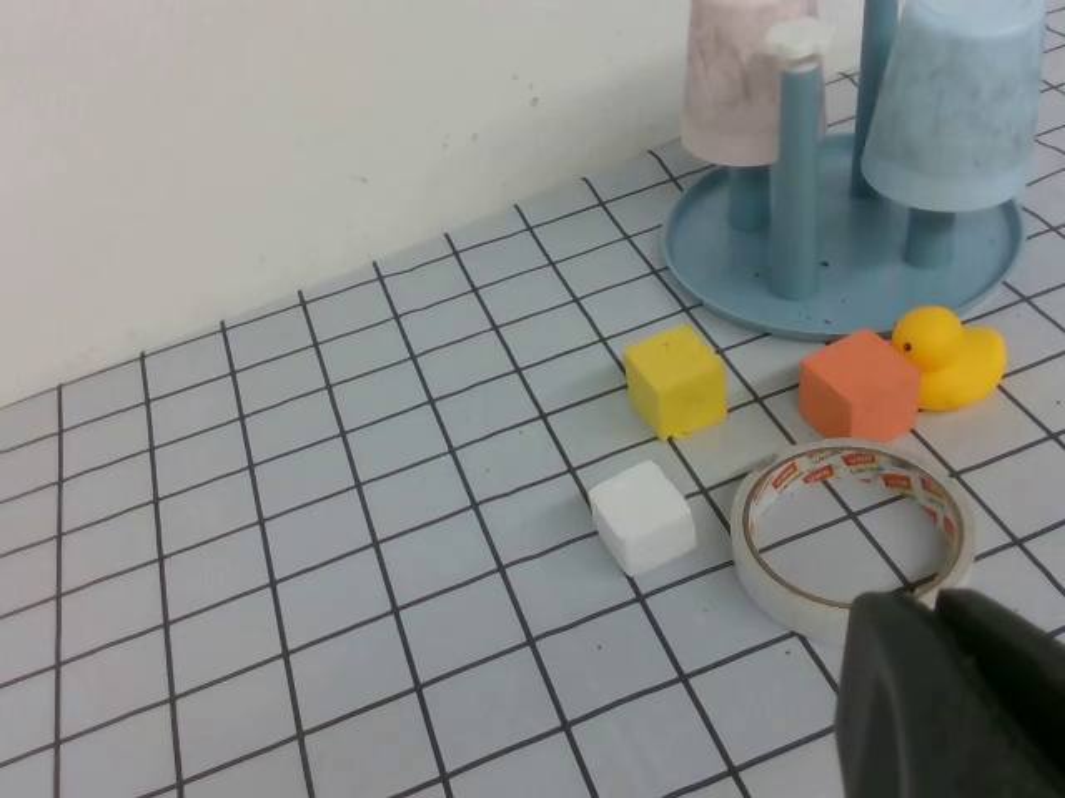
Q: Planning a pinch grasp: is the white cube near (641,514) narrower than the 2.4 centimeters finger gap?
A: nope
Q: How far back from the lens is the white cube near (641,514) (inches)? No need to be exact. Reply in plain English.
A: The z-distance from the camera to the white cube near (641,514) is 16 inches.
